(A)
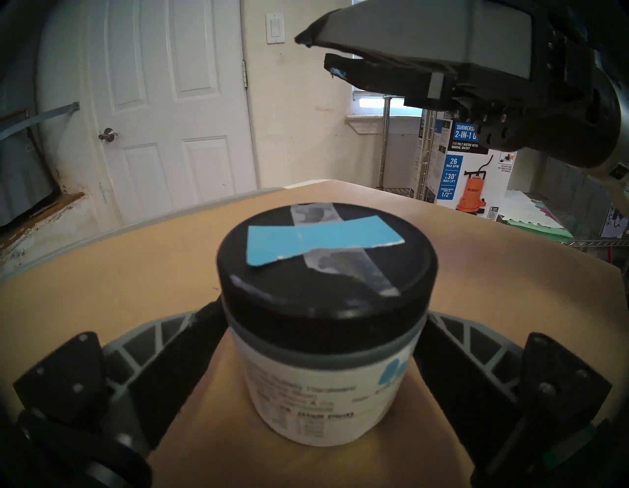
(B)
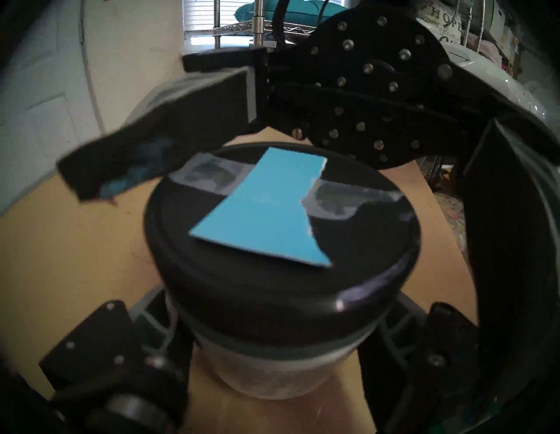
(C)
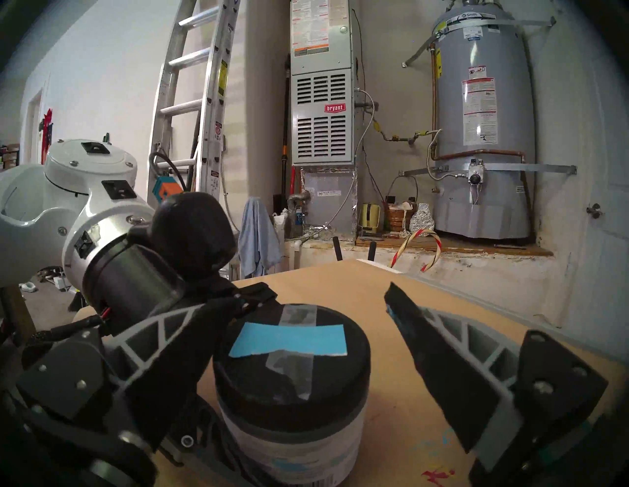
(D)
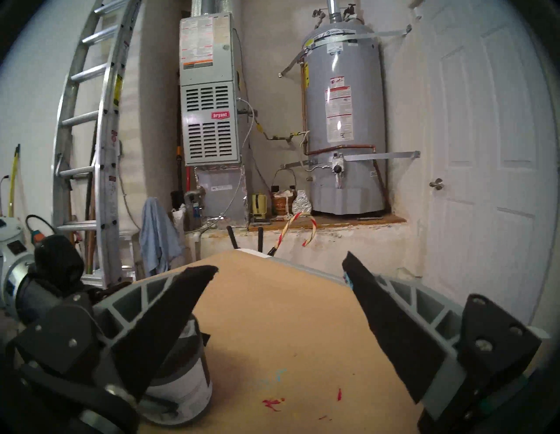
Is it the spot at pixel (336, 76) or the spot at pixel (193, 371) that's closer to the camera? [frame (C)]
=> The spot at pixel (193, 371).
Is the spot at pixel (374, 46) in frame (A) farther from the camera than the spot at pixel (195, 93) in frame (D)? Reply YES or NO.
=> NO.
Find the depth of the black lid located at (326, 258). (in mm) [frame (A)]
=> 66 mm.
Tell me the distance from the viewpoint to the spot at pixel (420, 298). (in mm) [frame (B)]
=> 137 mm.
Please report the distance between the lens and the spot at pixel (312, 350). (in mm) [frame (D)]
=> 224 mm.
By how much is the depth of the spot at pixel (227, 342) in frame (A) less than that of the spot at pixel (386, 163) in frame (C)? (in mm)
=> 1758 mm.
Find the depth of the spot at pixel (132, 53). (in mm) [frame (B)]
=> 691 mm.
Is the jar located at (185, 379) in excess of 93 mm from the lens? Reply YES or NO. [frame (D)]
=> YES.
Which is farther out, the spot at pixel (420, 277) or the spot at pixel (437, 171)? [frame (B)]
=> The spot at pixel (437, 171).
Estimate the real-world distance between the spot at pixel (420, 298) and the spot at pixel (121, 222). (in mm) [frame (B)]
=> 243 mm.
